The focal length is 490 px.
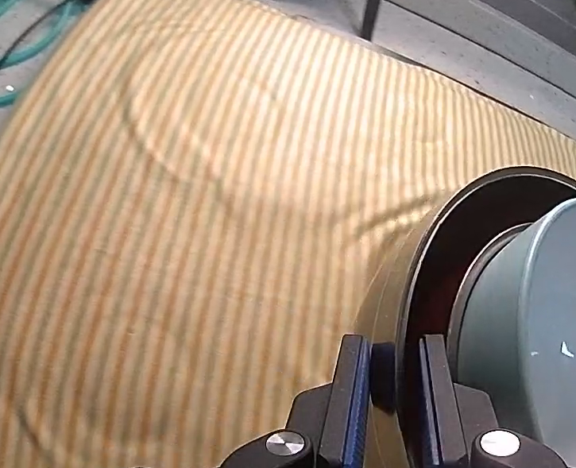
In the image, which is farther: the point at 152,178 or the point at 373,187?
the point at 373,187

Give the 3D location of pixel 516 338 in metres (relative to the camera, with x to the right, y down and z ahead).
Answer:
(0.049, 0.023, 0.097)

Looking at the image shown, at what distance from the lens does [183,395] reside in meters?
0.23

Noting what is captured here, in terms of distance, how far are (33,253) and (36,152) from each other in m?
0.06

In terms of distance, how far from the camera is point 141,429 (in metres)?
0.22

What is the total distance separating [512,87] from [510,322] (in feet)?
1.60

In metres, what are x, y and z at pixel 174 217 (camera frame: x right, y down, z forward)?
(-0.065, -0.009, 0.274)

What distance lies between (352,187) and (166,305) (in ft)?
0.47

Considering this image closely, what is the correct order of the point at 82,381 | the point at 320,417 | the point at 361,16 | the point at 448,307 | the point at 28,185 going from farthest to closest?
the point at 361,16
the point at 28,185
the point at 82,381
the point at 448,307
the point at 320,417

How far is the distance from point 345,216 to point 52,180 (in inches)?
7.15

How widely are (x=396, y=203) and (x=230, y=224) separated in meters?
0.11

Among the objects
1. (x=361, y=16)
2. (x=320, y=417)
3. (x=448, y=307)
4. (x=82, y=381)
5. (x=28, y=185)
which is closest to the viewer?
(x=320, y=417)

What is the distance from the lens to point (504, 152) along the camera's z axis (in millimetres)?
384

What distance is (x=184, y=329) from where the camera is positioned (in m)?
0.25

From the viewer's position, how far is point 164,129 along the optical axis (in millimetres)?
296

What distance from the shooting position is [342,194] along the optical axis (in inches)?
12.21

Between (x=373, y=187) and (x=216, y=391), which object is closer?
(x=216, y=391)

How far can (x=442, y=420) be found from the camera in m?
0.08

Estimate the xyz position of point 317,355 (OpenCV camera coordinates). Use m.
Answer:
(0.014, 0.066, 0.259)

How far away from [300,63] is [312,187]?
0.11 meters

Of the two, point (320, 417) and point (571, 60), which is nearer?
point (320, 417)

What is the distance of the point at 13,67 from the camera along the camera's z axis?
1.053 ft

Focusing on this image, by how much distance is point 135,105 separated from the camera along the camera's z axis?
0.30 m
